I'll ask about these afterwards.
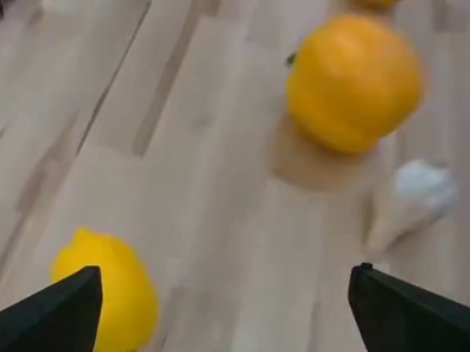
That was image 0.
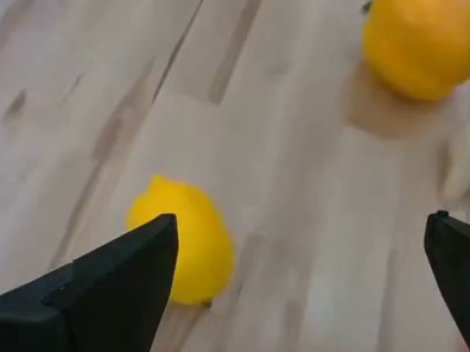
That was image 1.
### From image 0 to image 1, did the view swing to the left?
yes

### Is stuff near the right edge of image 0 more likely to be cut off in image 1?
yes

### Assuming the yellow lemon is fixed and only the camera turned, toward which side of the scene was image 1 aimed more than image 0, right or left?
left

